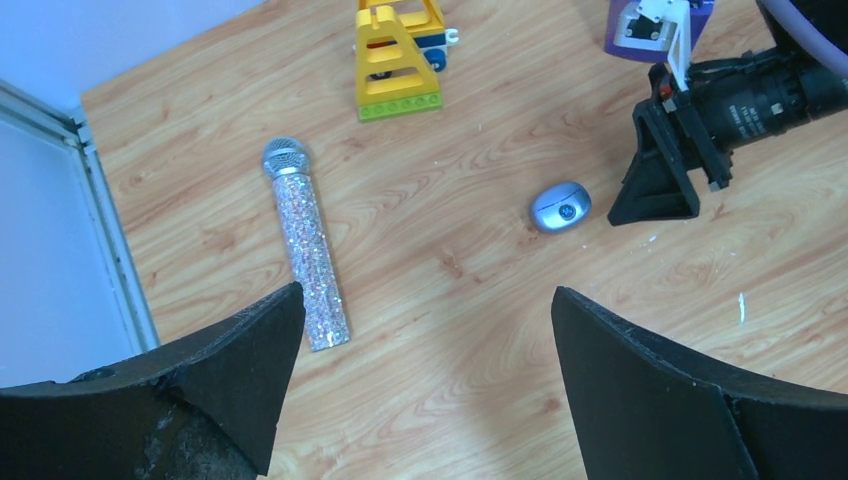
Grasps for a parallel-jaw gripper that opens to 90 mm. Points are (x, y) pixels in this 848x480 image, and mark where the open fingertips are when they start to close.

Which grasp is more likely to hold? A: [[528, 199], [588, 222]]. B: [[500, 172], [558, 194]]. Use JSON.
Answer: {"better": "A", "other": "finger_hits_object"}

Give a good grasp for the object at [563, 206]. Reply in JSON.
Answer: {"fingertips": [[538, 187], [577, 237]]}

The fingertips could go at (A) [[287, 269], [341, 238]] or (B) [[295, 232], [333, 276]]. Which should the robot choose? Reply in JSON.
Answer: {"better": "A", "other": "too_narrow"}

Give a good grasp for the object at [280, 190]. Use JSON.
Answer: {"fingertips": [[286, 268], [335, 206]]}

